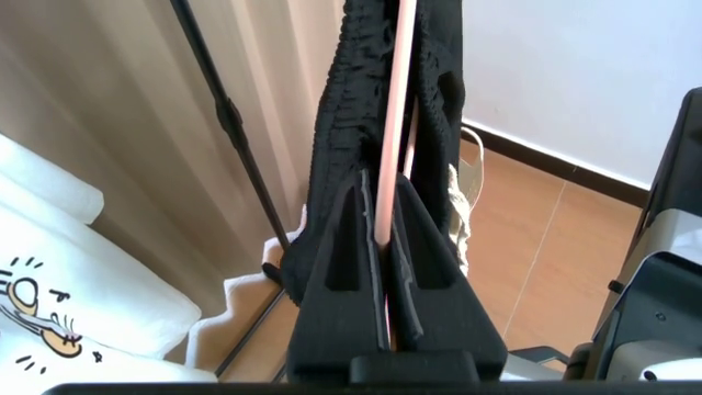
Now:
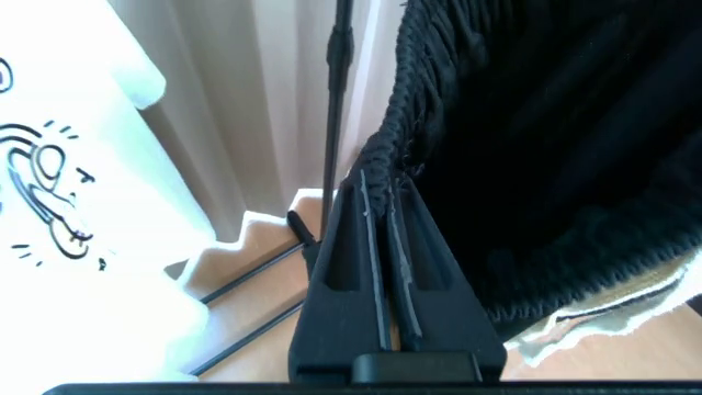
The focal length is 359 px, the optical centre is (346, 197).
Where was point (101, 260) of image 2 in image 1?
[95, 353]
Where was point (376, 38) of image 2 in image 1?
[270, 93]
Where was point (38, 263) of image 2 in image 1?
[43, 369]
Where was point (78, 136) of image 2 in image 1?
[43, 263]
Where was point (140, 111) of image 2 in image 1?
[90, 225]
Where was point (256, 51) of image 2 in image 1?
[171, 141]
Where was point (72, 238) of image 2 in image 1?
[65, 342]
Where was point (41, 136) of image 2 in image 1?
[11, 274]
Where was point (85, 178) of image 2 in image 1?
[60, 297]
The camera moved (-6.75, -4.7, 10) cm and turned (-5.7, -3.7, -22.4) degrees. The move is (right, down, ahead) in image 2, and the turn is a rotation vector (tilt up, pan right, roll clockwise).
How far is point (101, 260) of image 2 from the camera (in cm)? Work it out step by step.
Match in image 1: (95, 353)
Lens distortion: small
With the camera's turn undone = (95, 353) rotated by (5.7, 3.7, 22.4) degrees = (102, 213)
Disparity in y = 213 − 260 = -47 px
Pixels from centre = 213 − 197 = 16 px
Depth = (focal length × move down − pixels from centre × move ahead) / disparity = (359 × (-4.7) − 16 × 10) / (-47) = (-1687.3 − 160) / (-47) = -1847.3 / (-47) = 39.3 cm
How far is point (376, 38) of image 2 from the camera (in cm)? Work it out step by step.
Match in image 1: (270, 93)
Lens distortion: small
With the camera's turn undone = (270, 93) rotated by (5.7, 3.7, 22.4) degrees = (344, 37)
Disparity in x = 344 − 376 = -32 px
Pixels from centre = 344 − 346 = -2 px
Depth = (focal length × move right − pixels from centre × move ahead) / disparity = (359 × (-6.75) − (-2) × 10) / (-32) = (-2423.25 − (-20)) / (-32) = -2403.25 / (-32) = 75.1 cm
